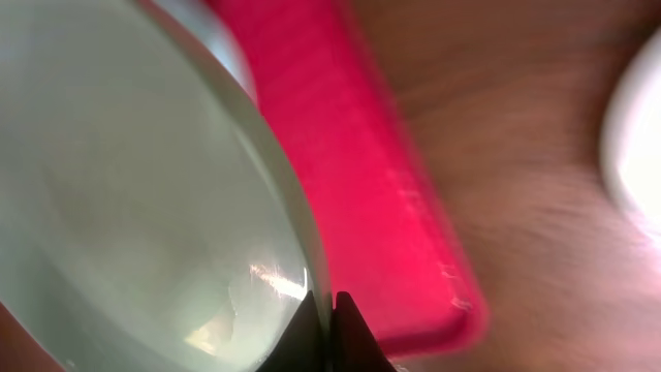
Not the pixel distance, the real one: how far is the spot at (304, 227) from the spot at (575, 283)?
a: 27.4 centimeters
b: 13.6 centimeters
a
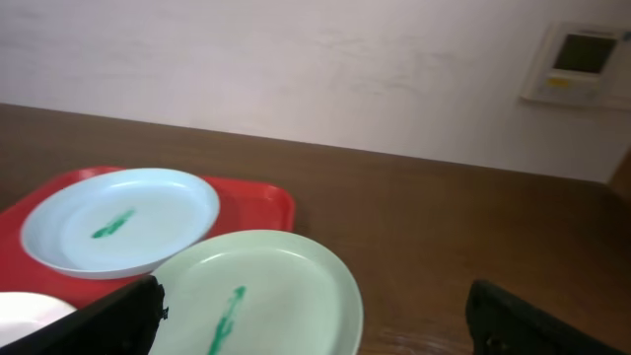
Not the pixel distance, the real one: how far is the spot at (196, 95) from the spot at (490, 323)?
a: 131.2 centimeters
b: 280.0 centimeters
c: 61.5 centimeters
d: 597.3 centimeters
c
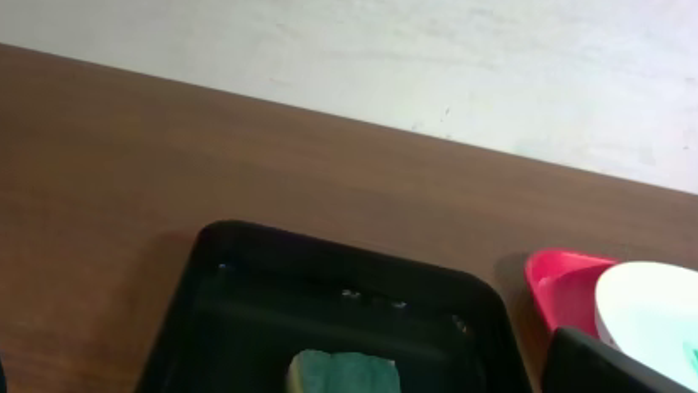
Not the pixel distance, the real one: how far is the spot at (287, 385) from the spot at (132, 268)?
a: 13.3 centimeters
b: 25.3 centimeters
a
